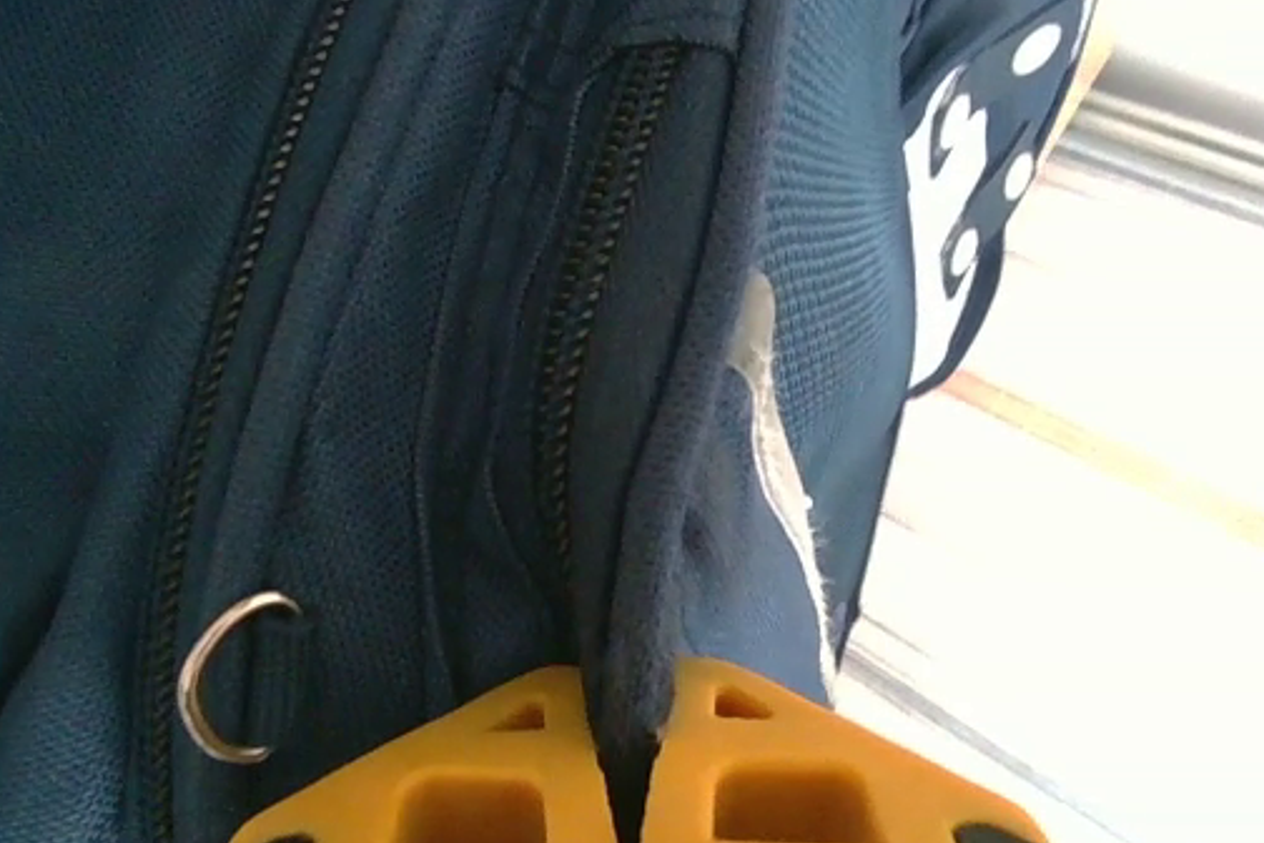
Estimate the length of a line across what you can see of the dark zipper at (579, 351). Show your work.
Real size: about 4.3 cm
Edge pixels: (543, 524), (644, 48)
Size in the image = sqrt((644 - 543)^2 + (524 - 48)^2) = 487 px
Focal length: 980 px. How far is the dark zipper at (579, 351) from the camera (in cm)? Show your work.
Distance from the camera = focal length * real size / size in the image = 980 * 4.3 / 487 = 8.7 cm
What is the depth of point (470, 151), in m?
0.096
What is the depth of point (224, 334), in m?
0.097
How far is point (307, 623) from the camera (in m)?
0.094
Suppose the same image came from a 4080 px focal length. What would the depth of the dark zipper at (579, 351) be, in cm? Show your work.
Distance from the camera = focal length * real size / size in the image = 4080 * 4.3 / 487 = 36.0 cm
